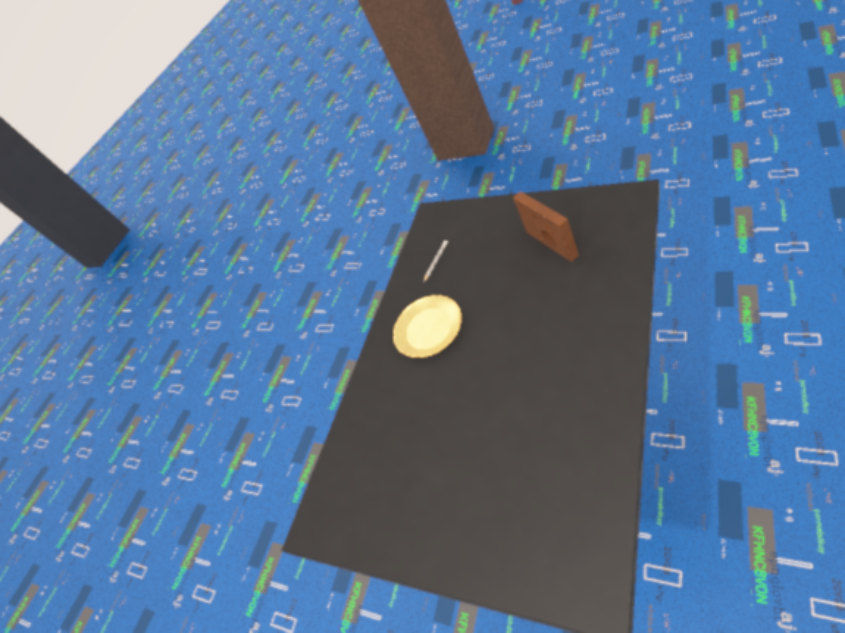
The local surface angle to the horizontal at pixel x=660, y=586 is 0°.
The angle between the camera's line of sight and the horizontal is 46°.
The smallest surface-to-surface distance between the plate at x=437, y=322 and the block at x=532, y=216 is 22.2 centimetres.
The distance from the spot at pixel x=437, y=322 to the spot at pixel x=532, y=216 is 28.7 centimetres.
